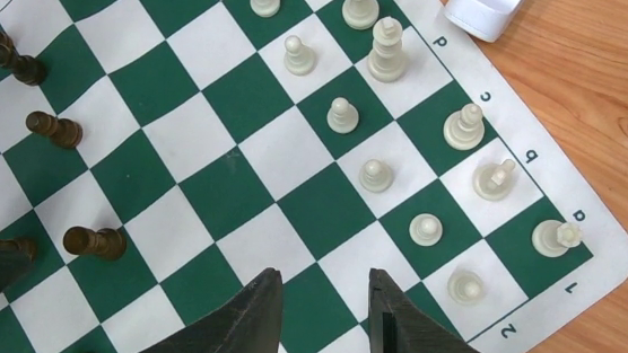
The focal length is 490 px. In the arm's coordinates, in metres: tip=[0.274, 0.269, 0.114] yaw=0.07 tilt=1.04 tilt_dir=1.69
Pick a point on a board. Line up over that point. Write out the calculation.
Board: at (212, 167)
Where the gripper would land: (347, 289)
Gap right in the image ≈ -0.070 m
Gap up in the image ≈ 0.063 m
Image right, in the arm's axes = (cos(yaw), sin(yaw)) = (cos(0.07), sin(0.07)) = (0.998, 0.070)
Image up, in the arm's axes = (-sin(yaw), cos(yaw)) = (-0.070, 0.998)
Move = gap right * image right + gap up * image up = -0.070 * (0.998, 0.070) + 0.063 * (-0.070, 0.998) = (-0.074, 0.058) m
New position = tip + move = (0.274, 0.269) + (-0.074, 0.058) = (0.200, 0.327) m
Length of the move = sqrt((-0.074)^2 + 0.058^2) = 0.094 m
Lined up before the move (within 0.02 m)? 0.094 >= 0.02, so no
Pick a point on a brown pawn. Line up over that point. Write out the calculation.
Brown pawn: at (63, 131)
Where the gripper would land: (347, 289)
Gap right in the image ≈ -0.147 m
Gap up in the image ≈ 0.080 m
Image right, in the arm's axes = (cos(yaw), sin(yaw)) = (cos(0.07), sin(0.07)) = (0.998, 0.070)
Image up, in the arm's axes = (-sin(yaw), cos(yaw)) = (-0.070, 0.998)
Move = gap right * image right + gap up * image up = -0.147 * (0.998, 0.070) + 0.080 * (-0.070, 0.998) = (-0.152, 0.070) m
New position = tip + move = (0.274, 0.269) + (-0.152, 0.070) = (0.122, 0.339) m
Length of the move = sqrt((-0.152)^2 + 0.070^2) = 0.167 m
Lined up before the move (within 0.02 m)? 0.167 >= 0.02, so no
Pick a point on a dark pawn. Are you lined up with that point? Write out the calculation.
Dark pawn: at (26, 68)
Where the gripper would land: (347, 289)
Gap right in the image ≈ -0.171 m
Gap up in the image ≈ 0.117 m
Image right, in the arm's axes = (cos(yaw), sin(yaw)) = (cos(0.07), sin(0.07)) = (0.998, 0.070)
Image up, in the arm's axes = (-sin(yaw), cos(yaw)) = (-0.070, 0.998)
Move = gap right * image right + gap up * image up = -0.171 * (0.998, 0.070) + 0.117 * (-0.070, 0.998) = (-0.179, 0.105) m
New position = tip + move = (0.274, 0.269) + (-0.179, 0.105) = (0.095, 0.374) m
Length of the move = sqrt((-0.179)^2 + 0.105^2) = 0.208 m
Lined up (within 0.02 m)? 0.208 >= 0.02, so no
